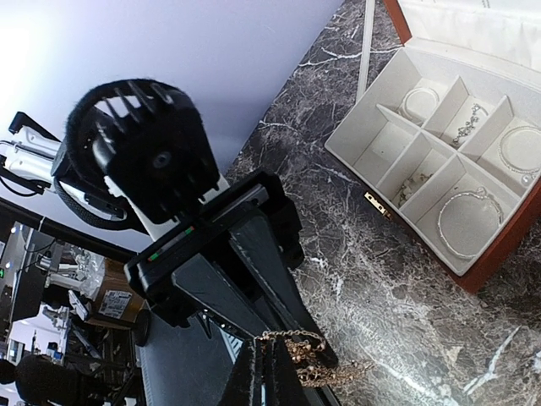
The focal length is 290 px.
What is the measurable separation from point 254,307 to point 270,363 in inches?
1.58

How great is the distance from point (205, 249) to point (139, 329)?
73.0cm

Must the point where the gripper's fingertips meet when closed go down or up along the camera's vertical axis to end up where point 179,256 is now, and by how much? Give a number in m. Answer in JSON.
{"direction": "up", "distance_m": 0.027}

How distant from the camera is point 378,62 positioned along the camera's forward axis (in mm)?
405

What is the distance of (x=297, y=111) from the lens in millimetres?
537

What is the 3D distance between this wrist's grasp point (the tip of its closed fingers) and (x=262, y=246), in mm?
49

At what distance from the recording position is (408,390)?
0.674 feet

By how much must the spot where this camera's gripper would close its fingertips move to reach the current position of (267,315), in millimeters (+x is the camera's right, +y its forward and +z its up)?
(2, 26, 4)

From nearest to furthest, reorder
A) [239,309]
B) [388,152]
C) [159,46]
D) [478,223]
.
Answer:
[239,309] < [478,223] < [388,152] < [159,46]

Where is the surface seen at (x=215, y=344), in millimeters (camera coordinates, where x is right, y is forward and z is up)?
(-81, 449, -240)

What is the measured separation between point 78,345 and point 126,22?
3.789 metres

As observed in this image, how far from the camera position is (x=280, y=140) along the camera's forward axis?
1.788ft

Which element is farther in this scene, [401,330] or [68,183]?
[401,330]

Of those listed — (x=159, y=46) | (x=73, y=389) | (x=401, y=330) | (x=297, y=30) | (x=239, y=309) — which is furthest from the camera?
(x=73, y=389)

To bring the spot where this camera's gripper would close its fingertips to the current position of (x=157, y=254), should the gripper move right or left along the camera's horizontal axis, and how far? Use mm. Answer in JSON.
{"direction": "left", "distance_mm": 54}

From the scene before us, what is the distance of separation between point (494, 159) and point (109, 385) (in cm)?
328.5

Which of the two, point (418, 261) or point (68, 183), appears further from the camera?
point (418, 261)

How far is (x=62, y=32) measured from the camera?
17.05 inches

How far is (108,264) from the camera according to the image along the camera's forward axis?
2.385 ft

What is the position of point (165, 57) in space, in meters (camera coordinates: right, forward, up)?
(-0.211, 0.550, 0.315)

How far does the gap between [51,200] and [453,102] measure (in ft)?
2.623

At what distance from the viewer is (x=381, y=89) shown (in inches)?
12.40

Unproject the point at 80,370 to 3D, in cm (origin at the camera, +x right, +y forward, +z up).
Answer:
(-201.3, 240.5, -184.0)

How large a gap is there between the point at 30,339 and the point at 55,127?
130.43 inches

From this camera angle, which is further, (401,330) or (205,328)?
(205,328)

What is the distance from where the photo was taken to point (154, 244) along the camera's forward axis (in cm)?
14.6

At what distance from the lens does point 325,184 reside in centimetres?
40.5
